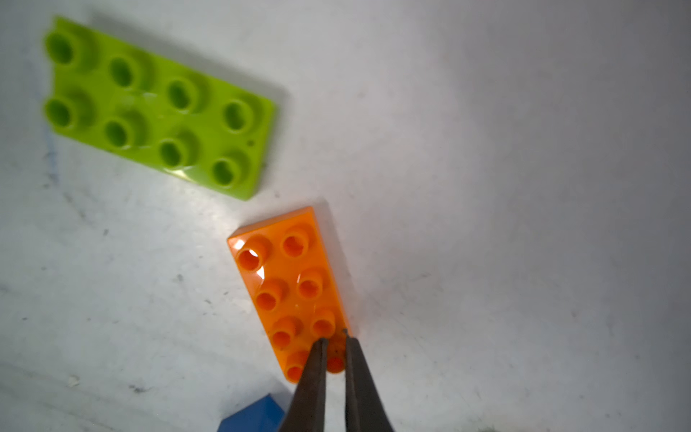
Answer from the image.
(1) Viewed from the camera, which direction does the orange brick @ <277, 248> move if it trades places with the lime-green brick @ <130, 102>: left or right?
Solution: left
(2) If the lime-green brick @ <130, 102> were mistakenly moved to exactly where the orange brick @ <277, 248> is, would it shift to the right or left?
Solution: right
